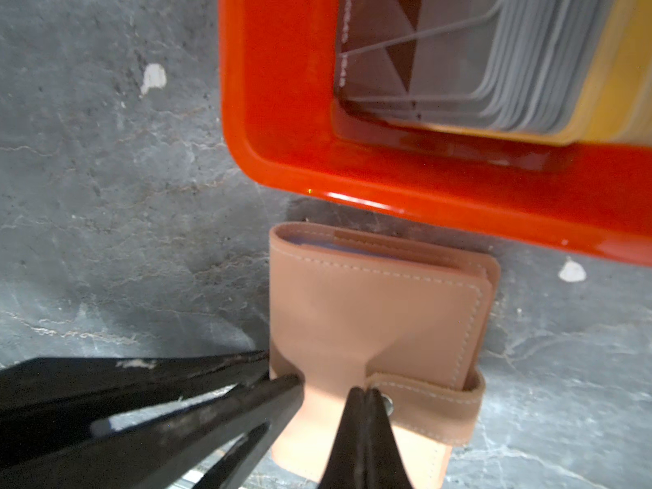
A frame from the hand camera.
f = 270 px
Q: Give me the fingertip distance to the card holder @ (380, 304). Report lengths in mm.
A: 35
